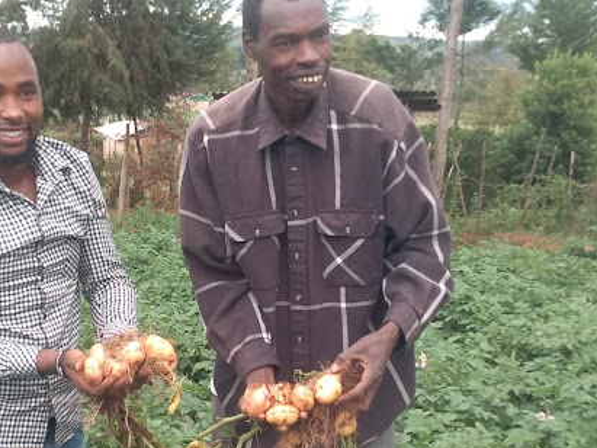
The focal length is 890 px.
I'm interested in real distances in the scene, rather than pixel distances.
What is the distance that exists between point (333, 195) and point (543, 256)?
23.8 feet

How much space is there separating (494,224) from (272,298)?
12536 mm

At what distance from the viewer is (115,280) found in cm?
235

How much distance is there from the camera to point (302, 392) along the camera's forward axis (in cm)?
196

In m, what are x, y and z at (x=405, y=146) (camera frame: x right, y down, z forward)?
(0.28, -0.20, 2.35)

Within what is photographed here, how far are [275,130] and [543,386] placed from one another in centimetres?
292

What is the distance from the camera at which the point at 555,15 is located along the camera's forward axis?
2553 centimetres

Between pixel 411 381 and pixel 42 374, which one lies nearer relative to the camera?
pixel 42 374

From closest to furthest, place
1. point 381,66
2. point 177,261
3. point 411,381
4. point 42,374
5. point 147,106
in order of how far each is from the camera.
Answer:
1. point 42,374
2. point 411,381
3. point 177,261
4. point 147,106
5. point 381,66

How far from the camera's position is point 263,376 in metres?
2.22

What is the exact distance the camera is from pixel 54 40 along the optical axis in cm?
1575

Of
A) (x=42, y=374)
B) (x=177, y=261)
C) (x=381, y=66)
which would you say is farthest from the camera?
(x=381, y=66)

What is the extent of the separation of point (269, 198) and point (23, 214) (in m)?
0.63

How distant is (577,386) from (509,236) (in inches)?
349

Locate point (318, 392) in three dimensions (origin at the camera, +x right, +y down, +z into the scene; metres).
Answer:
(0.05, 0.37, 1.96)

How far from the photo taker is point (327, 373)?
1.99 m

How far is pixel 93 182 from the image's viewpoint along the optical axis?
2330mm

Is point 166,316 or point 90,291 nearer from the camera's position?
point 90,291

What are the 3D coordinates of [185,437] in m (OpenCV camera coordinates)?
(-0.47, 0.88, 3.61)

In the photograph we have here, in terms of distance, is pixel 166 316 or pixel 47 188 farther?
pixel 166 316

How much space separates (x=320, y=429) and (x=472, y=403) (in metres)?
2.55

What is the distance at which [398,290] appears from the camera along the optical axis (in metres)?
2.29

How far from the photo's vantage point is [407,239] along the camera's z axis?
2.38m
